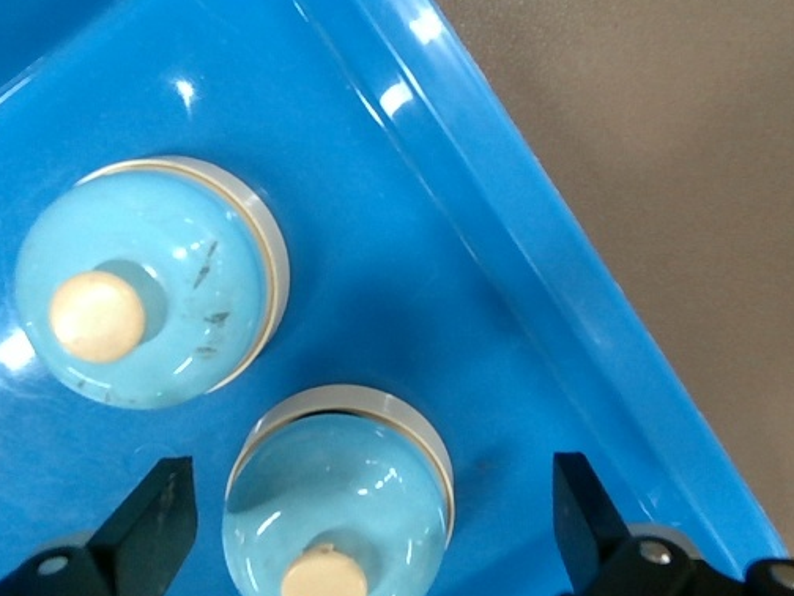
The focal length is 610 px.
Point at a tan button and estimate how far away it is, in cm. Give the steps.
Pixel: (323, 587)
Edges: (282, 582), (366, 582)
Size in the image = 366 − 282 = 84 px
True size ≈ 1.9 cm
Distance from the camera = focal length × true size ÷ size in the image = 610 × 1.9 ÷ 84 = 13.8 cm
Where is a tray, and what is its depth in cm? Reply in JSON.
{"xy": [226, 13], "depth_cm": 15.8}
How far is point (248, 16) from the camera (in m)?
0.158
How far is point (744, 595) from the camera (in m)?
0.099
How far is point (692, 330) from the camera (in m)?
0.174
